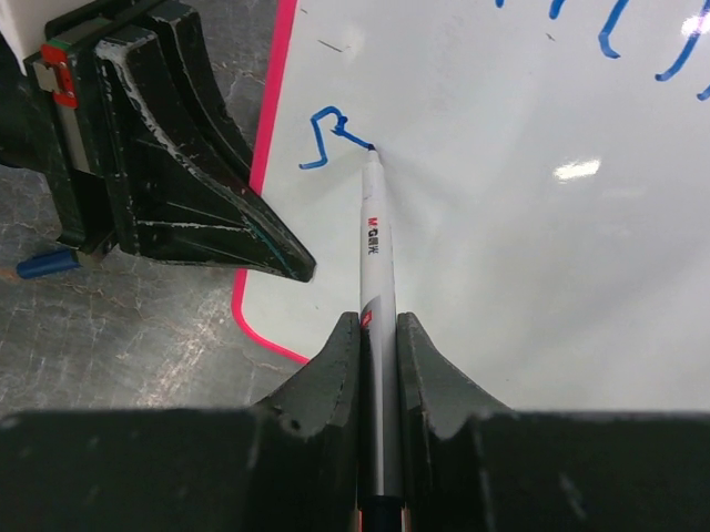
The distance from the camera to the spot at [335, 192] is 206mm.
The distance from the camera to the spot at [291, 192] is 214mm.
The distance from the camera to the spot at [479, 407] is 76mm.
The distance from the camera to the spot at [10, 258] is 310mm.
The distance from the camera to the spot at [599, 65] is 146mm.
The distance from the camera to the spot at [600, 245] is 180mm.
